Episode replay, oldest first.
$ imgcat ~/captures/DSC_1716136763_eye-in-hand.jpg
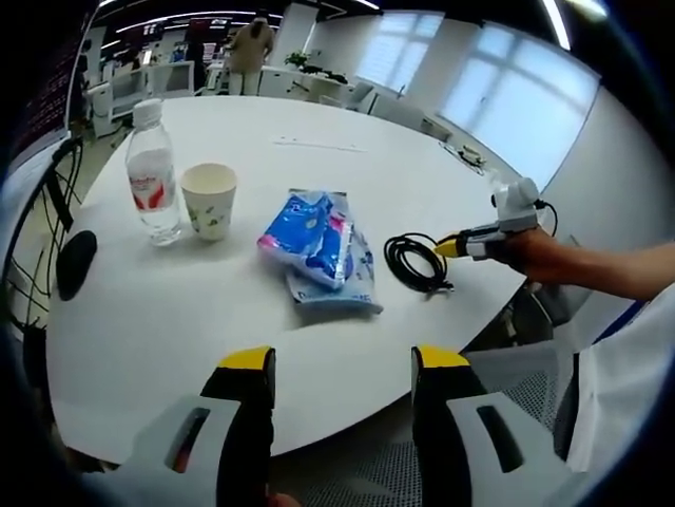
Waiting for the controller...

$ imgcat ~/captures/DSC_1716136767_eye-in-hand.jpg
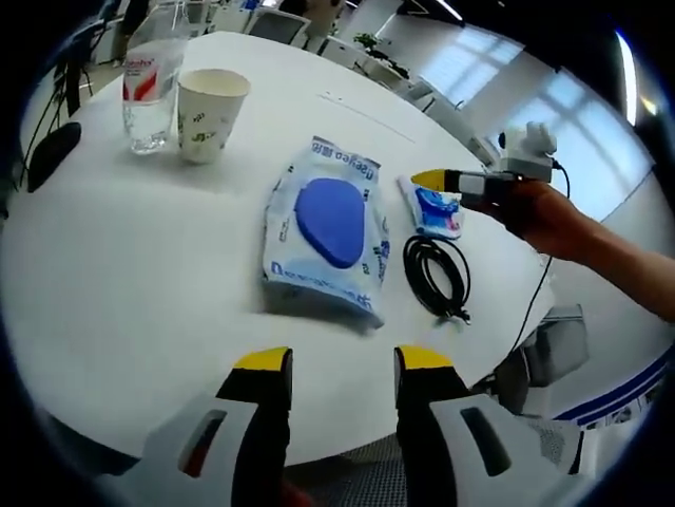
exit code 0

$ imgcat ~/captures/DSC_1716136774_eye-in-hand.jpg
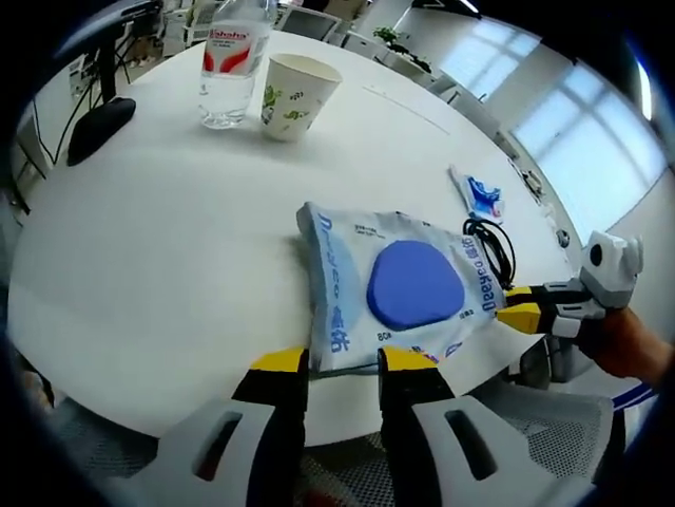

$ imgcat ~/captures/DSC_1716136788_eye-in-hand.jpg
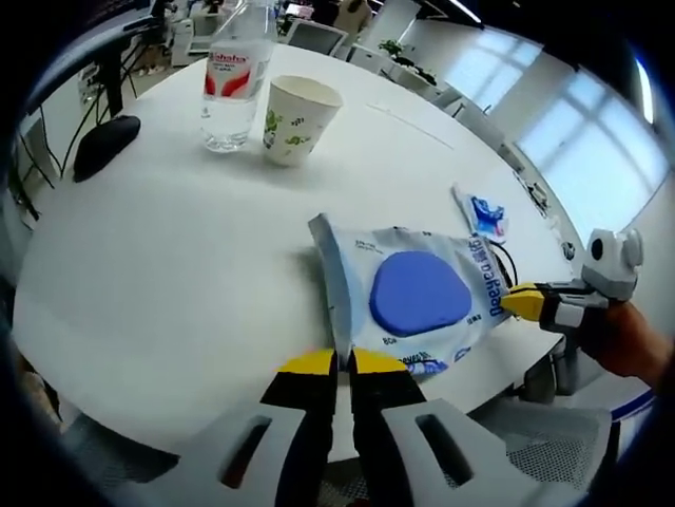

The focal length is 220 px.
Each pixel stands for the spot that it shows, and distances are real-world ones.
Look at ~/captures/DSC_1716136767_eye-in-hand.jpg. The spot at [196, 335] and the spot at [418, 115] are 1122 millimeters apart.
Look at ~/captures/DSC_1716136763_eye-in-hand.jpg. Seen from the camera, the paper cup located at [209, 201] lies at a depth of 197 millimeters.
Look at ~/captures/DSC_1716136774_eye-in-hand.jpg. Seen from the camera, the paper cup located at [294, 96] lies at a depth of 151 millimeters.
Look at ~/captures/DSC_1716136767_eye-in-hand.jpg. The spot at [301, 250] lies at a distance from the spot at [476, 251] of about 369 millimeters.
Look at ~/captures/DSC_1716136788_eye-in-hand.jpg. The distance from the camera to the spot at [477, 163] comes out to 596 millimeters.
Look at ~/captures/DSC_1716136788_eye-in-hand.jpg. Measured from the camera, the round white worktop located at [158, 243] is 120 millimeters away.
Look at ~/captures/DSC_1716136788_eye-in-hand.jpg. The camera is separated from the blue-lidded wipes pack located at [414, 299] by 159 millimeters.
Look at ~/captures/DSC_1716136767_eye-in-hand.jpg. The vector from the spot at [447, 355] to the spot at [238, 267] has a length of 231 millimeters.
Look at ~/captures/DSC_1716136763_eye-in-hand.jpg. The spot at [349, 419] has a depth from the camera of 168 millimeters.
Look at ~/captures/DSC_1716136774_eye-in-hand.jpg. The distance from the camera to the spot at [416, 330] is 154 millimeters.
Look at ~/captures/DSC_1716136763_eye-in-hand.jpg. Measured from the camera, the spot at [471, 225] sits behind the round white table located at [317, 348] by 352 millimeters.
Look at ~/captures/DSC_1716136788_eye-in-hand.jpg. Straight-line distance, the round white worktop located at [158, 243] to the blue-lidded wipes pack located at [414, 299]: 195 millimeters.
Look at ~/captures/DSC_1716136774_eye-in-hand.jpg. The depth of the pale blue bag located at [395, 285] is 159 millimeters.
